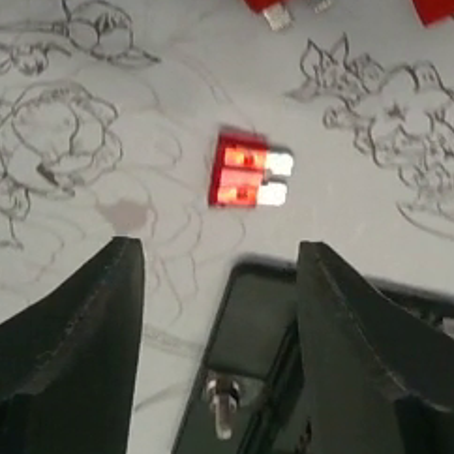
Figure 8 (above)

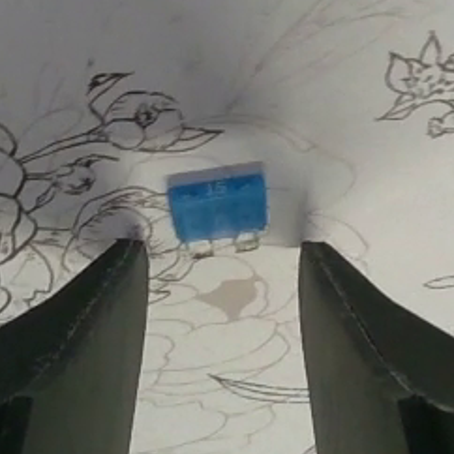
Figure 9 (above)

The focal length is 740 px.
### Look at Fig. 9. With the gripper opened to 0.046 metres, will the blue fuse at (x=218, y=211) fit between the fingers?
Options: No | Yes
Yes

